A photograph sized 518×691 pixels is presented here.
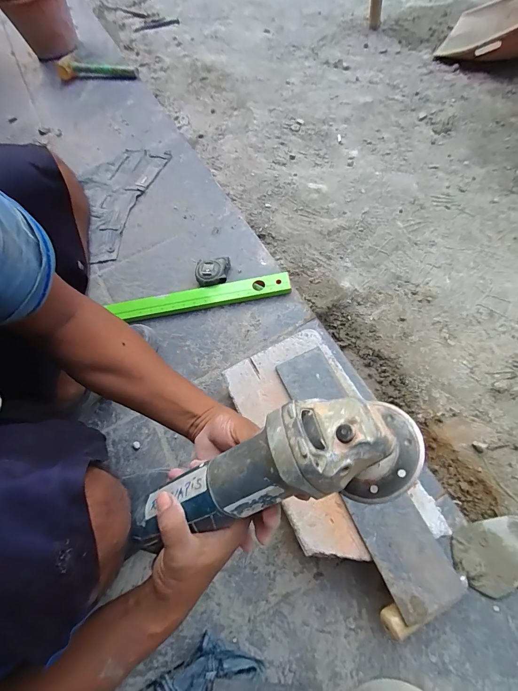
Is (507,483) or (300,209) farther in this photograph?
(300,209)

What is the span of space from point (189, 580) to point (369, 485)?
0.578 feet

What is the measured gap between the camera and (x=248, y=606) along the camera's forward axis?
515 millimetres

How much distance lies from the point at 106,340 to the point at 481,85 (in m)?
1.704

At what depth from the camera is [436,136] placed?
1.130 m

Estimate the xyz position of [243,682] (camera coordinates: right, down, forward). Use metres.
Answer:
(-0.021, 0.472, 0.453)

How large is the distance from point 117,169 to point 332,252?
73.0cm

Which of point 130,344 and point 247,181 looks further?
point 247,181

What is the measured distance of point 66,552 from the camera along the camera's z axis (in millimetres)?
193

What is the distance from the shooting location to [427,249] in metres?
0.870

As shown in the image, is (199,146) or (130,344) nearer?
(130,344)

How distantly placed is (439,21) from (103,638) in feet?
8.132

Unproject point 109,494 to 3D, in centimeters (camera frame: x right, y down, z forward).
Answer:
(-11.1, 11.1, 24.0)

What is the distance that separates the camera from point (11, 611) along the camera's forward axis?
0.185m

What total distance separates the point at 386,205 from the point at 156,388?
850 mm

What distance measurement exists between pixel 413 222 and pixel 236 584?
948mm

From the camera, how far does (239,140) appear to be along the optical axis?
3.807ft

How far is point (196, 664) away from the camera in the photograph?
459 mm

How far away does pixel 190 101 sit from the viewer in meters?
1.392

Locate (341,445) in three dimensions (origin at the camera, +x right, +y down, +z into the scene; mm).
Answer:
(64, 77, 250)

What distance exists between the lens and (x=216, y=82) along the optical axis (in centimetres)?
140.7

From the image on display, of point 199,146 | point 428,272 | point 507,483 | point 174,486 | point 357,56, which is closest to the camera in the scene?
point 174,486

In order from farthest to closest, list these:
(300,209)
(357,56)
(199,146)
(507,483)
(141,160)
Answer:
(357,56)
(199,146)
(141,160)
(300,209)
(507,483)
